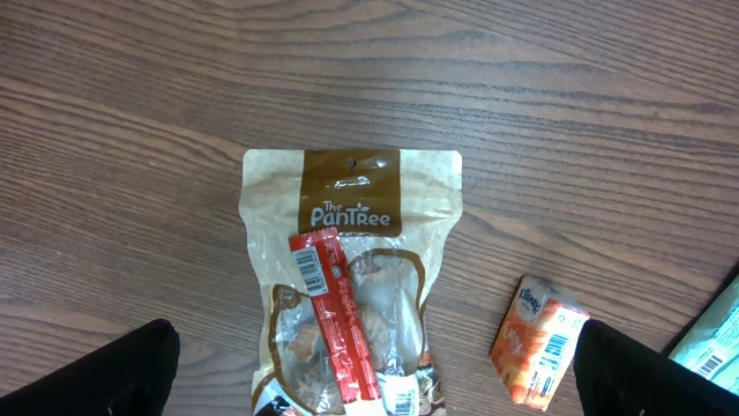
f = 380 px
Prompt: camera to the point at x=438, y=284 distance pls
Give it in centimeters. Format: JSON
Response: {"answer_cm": 28.8}

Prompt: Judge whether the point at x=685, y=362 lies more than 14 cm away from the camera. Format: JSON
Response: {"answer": true}

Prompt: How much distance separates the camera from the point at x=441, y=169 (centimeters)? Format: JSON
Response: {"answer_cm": 26.9}

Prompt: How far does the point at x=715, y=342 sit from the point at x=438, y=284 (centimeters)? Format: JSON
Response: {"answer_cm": 21.7}

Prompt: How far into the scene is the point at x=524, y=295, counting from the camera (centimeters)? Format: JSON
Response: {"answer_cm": 27.2}

